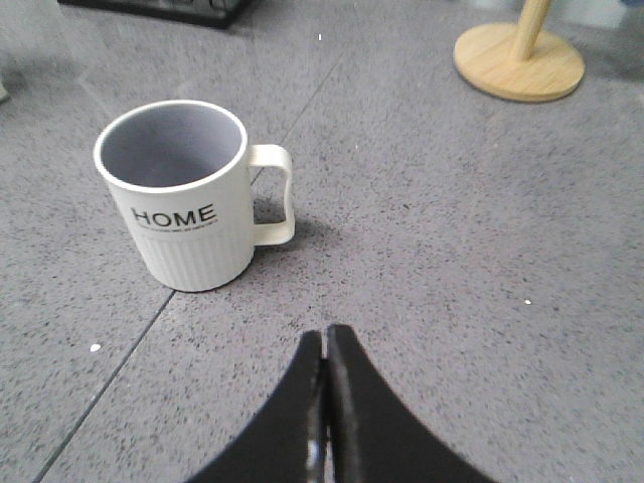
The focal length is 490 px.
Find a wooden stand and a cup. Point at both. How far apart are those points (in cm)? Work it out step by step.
Wooden stand: at (517, 62), depth: about 50.0 cm
Cup: at (173, 160), depth: about 32.2 cm
Gap across the image: about 31.7 cm
Depth gap = 50.0 - 32.2 = 17.8 cm
Distance = sqrt(gap across the image^2 + depth gap^2) = sqrt(31.7^2 + 17.8^2) = 36.4 cm
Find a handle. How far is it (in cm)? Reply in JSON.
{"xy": [265, 155], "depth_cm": 28.6}
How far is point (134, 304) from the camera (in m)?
0.318
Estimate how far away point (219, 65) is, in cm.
51.1
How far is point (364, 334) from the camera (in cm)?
30.6
